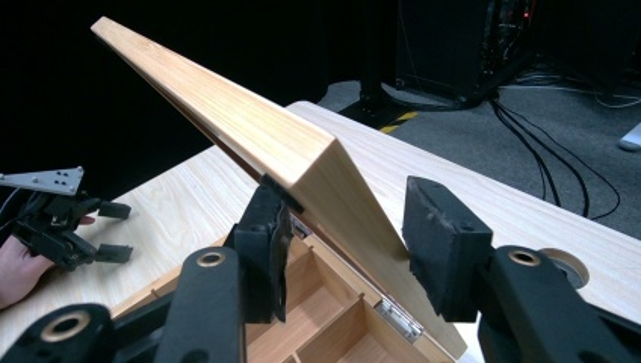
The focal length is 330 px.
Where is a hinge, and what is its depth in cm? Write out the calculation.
Location: (405, 325)
Edges: (380, 301), (418, 337)
Size in the image = √((418 - 380)² + (337 - 301)²) = 52 px
Actual size ≈ 3.7 cm
Depth = focal length · actual size / size in the image = 330 · 3.7 / 52 = 23.5 cm
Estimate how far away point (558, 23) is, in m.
1.602
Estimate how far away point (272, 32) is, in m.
1.299
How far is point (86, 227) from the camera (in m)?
0.525
